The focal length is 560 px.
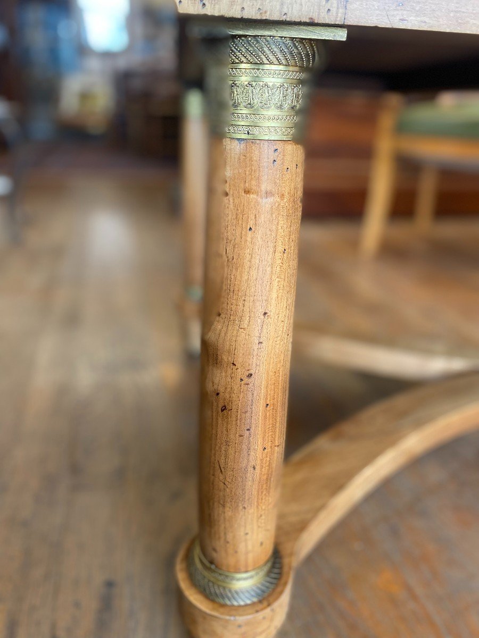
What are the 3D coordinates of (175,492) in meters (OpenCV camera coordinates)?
(-0.09, 0.24, 0.79)

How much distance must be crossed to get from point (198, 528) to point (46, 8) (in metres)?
7.58

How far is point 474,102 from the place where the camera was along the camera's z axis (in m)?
2.07

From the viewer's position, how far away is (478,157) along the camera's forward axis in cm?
172

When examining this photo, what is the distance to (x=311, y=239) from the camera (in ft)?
7.71

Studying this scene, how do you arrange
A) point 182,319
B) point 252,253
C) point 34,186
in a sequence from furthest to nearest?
point 34,186 > point 182,319 > point 252,253

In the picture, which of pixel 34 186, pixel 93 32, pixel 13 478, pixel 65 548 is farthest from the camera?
pixel 93 32

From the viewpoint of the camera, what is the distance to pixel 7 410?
97 cm

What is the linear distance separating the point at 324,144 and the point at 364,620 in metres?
2.31

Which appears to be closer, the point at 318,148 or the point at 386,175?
the point at 386,175

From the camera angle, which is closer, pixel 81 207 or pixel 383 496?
pixel 383 496

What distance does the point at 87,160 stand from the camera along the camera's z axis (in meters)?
4.70

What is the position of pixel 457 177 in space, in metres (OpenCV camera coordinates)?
(1.10, -0.71, 2.83)

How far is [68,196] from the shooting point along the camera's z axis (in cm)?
316

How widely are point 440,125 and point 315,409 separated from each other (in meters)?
1.19

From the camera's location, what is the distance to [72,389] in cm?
105

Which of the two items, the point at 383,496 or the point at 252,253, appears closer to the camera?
the point at 252,253

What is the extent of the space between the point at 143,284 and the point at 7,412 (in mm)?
799

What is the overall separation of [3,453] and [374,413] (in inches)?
21.8

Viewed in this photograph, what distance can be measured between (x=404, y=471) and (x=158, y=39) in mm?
7118

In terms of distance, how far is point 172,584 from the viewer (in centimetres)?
63

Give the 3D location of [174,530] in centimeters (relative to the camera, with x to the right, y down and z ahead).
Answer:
(-8, 27, 72)

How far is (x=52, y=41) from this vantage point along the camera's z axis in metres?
6.82
